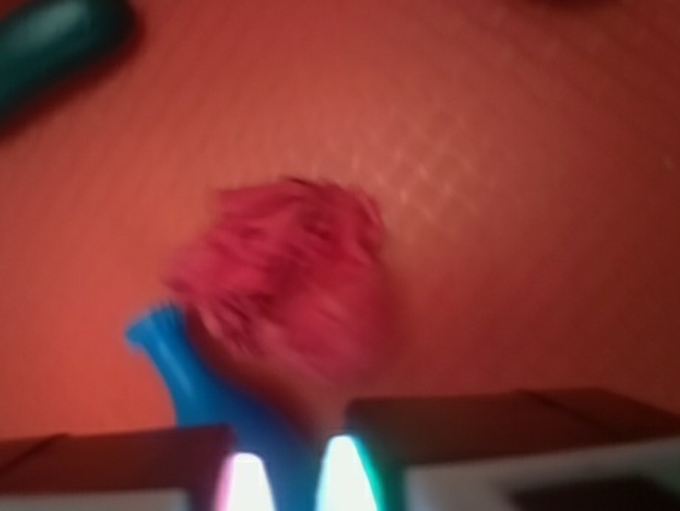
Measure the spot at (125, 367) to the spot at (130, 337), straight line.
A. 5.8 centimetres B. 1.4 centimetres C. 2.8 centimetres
C. 2.8 centimetres
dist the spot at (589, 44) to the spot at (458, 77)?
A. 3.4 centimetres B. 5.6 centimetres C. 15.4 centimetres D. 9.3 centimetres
A. 3.4 centimetres
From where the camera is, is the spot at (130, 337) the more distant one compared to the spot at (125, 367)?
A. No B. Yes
A. No
